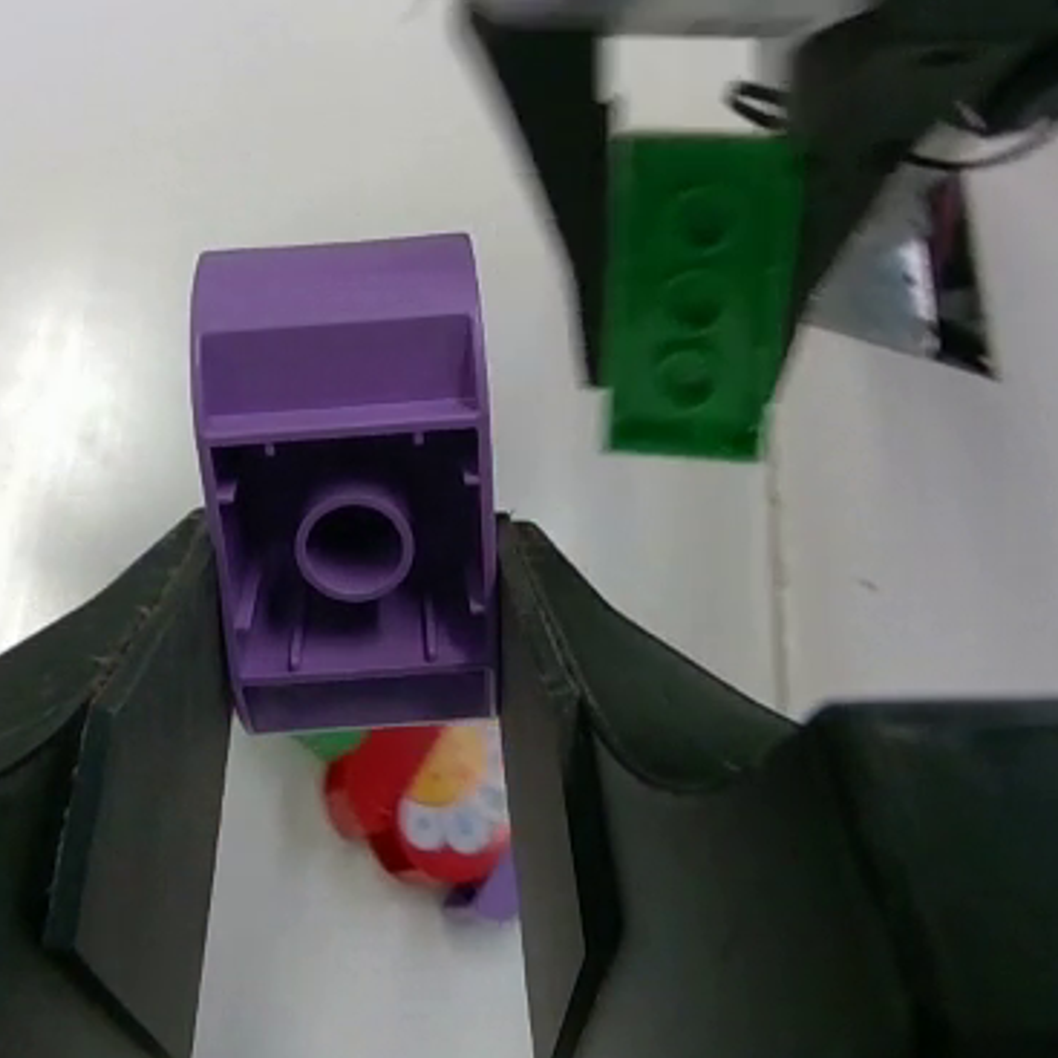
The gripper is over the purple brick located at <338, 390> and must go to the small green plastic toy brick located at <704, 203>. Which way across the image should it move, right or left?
right

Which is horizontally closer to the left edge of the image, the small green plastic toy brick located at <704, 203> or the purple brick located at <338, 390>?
the purple brick

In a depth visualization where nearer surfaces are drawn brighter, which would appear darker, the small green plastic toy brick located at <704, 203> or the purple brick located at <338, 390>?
the small green plastic toy brick

